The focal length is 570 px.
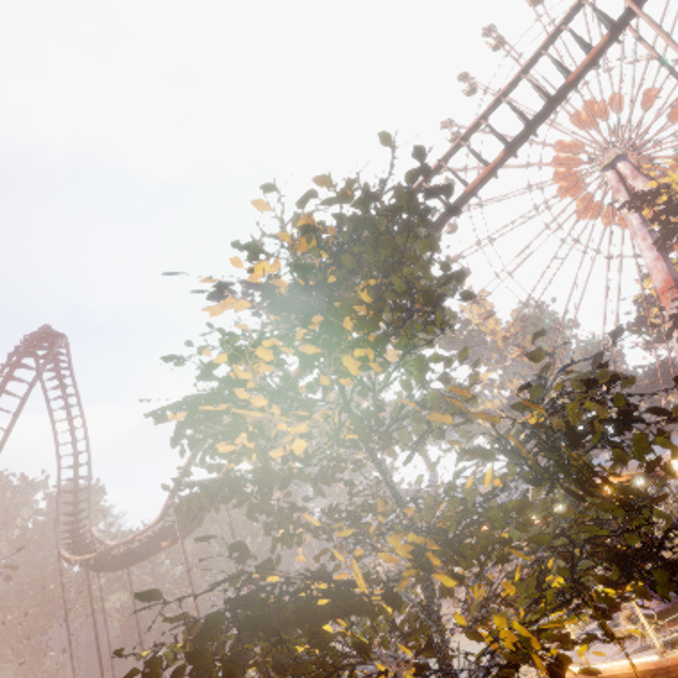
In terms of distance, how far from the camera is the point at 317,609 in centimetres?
415

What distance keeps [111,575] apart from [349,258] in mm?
85535

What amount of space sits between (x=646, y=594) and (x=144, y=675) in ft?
14.8

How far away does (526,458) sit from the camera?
4946 mm

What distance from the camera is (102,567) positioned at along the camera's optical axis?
2973 cm

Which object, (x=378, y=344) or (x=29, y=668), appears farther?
(x=29, y=668)

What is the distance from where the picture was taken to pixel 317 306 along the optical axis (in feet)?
18.7

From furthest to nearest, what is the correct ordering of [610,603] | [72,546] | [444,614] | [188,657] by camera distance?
1. [444,614]
2. [72,546]
3. [610,603]
4. [188,657]

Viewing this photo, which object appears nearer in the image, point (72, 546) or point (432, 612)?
point (432, 612)

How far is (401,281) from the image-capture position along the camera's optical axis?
5740 mm

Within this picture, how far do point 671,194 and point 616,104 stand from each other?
22611mm

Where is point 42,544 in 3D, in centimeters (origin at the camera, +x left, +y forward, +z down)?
(4169, 7939, 2797)

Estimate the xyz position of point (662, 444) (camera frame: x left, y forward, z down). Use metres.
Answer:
(-2.33, 4.76, 0.71)

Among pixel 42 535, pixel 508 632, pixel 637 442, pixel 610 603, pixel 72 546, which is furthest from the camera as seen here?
pixel 42 535

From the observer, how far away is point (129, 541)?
90.1 feet

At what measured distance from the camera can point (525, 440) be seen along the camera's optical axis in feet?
21.3

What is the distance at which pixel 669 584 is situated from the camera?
4864 mm

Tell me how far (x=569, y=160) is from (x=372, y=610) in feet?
195

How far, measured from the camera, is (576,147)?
57473 millimetres

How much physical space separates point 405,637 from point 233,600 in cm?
411

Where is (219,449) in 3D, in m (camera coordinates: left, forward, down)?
(1.36, 6.41, 1.16)

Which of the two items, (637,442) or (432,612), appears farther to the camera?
(432,612)

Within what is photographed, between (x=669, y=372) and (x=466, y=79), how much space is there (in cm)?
3623
